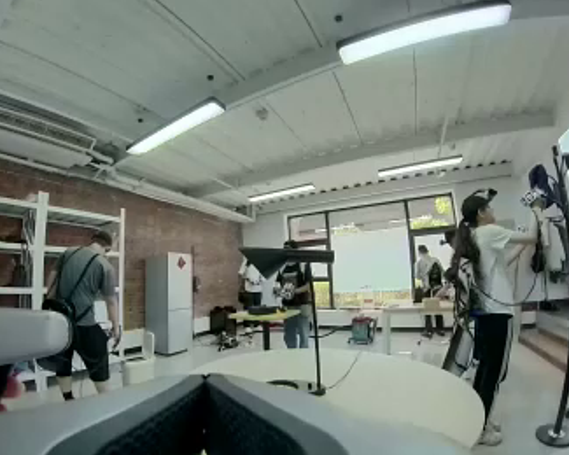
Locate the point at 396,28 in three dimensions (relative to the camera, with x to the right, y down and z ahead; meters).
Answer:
(0.682, -1.095, 1.329)

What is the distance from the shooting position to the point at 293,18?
1547mm

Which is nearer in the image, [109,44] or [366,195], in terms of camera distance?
[109,44]

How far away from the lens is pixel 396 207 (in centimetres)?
492.4

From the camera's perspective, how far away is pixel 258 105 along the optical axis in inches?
97.56

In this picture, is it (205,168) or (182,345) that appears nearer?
(182,345)

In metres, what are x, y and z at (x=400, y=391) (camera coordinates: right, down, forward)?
(0.381, 0.488, 0.742)

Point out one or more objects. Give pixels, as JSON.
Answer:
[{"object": "lamp", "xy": [289, 258]}]

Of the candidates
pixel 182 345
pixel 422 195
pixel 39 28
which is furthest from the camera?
pixel 422 195

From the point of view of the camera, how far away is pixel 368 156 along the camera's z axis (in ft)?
11.150

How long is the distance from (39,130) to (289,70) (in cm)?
231.4

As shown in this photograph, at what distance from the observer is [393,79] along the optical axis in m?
2.246

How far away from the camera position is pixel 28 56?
1169 millimetres

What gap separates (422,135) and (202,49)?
267.5cm

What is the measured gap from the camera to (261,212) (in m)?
5.697

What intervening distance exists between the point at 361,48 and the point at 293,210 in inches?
159.54

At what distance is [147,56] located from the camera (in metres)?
1.596

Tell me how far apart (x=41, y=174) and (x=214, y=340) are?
338.9 cm
